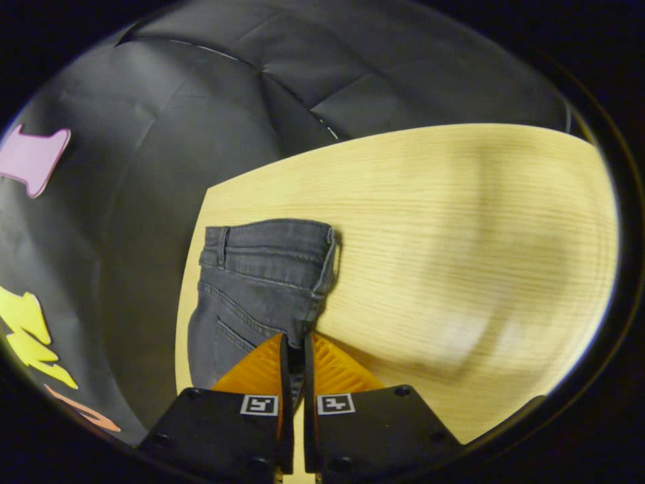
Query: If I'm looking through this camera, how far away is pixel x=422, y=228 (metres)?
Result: 0.102
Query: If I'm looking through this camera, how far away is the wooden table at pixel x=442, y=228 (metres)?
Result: 0.095
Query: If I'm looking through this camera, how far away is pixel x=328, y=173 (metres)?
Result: 0.158
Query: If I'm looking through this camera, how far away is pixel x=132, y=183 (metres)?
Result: 0.271
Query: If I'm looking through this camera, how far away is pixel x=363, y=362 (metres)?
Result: 0.108
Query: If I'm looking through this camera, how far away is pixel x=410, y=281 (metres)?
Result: 0.103
